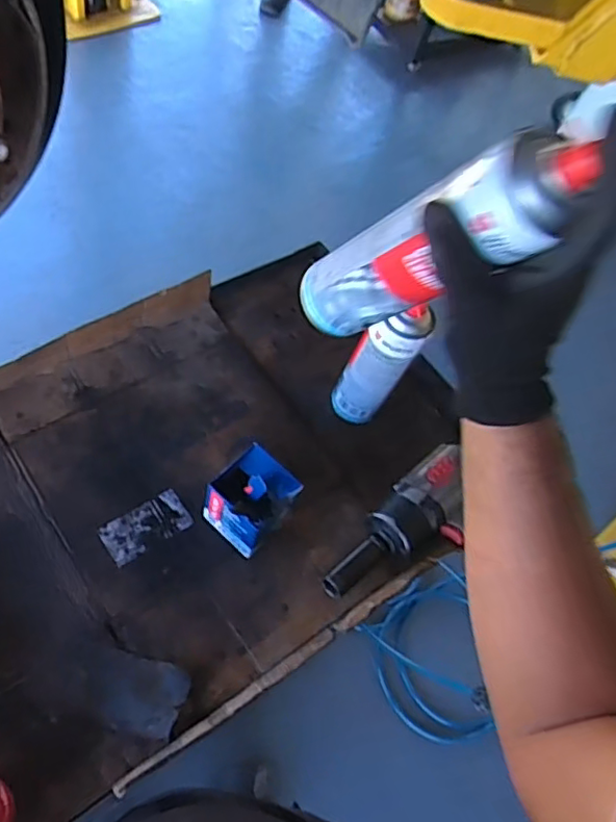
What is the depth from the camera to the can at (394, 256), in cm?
40.1
